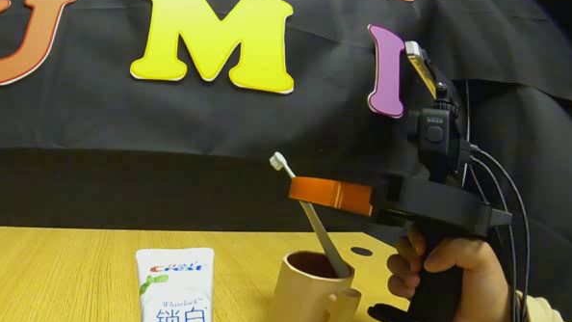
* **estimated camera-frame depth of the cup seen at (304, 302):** 231 millimetres
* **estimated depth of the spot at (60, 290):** 243 millimetres
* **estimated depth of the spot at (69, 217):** 443 millimetres
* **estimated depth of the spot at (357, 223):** 767 millimetres
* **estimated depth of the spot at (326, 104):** 699 millimetres
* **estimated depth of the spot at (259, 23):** 636 millimetres
